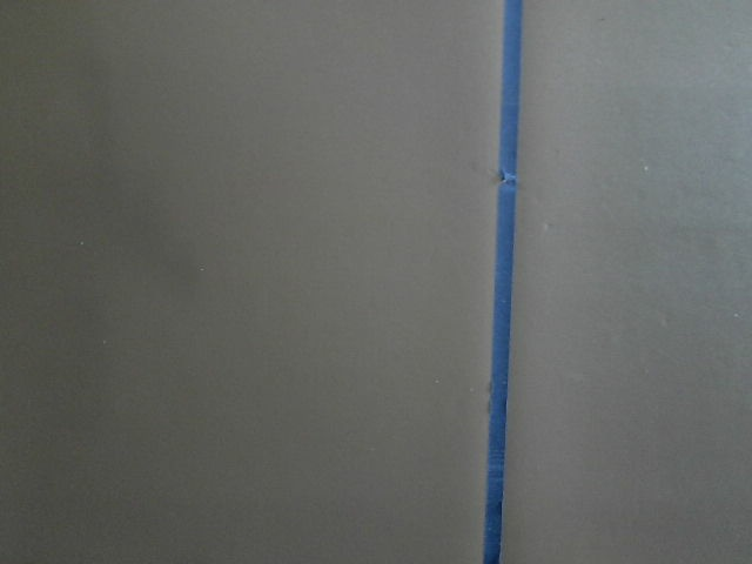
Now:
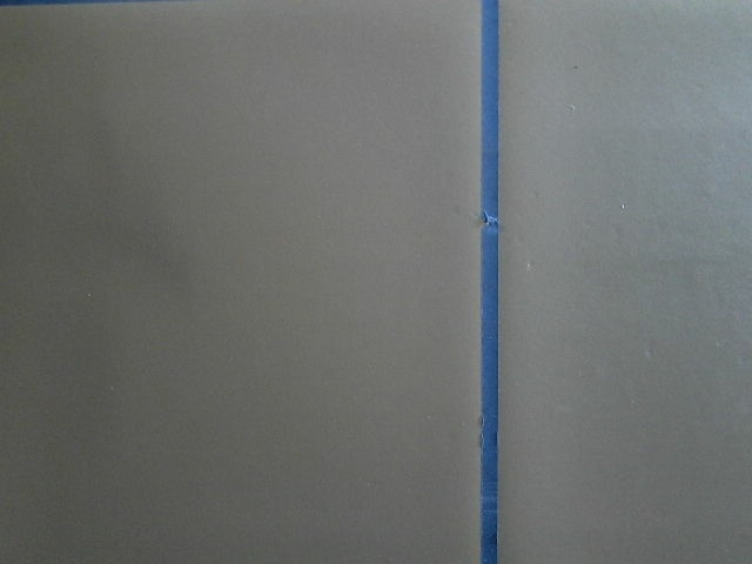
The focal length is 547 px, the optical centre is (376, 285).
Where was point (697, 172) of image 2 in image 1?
[723, 134]
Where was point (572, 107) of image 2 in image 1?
[598, 62]
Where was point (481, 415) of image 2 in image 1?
[490, 381]
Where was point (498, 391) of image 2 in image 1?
[509, 357]
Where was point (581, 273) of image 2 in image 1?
[599, 236]
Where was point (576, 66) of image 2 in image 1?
[603, 18]
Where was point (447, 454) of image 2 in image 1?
[453, 420]
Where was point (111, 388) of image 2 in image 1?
[104, 342]
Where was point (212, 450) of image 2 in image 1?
[209, 410]
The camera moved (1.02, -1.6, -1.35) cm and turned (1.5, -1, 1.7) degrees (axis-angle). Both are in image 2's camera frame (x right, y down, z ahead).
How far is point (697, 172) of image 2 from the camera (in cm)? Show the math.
Match in image 1: (723, 134)
Lens distortion: small
Without the rotation = (723, 134) rotated by (-1.5, 1, -1.7) degrees = (730, 137)
Parallax in y = 137 - 172 = -35 px
Pixels from centre = 137 - 285 = -148 px
Depth = (focal length * move down - pixels from centre * move ahead) / parallax = (547 * (-1.6) - (-148) * (-1.35)) / (-35) = (-875.2 - 199.8) / (-35) = -1075 / (-35) = 30.7 cm
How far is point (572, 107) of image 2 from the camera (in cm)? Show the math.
Match in image 1: (598, 62)
Lens distortion: small
Without the rotation = (598, 62) rotated by (-1.5, 1, -1.7) degrees = (600, 70)
Parallax in y = 70 - 107 = -37 px
Pixels from centre = 70 - 285 = -215 px
Depth = (focal length * move down - pixels from centre * move ahead) / parallax = (547 * (-1.6) - (-215) * (-1.35)) / (-37) = (-875.2 - 290.25) / (-37) = -1165.45 / (-37) = 31.5 cm
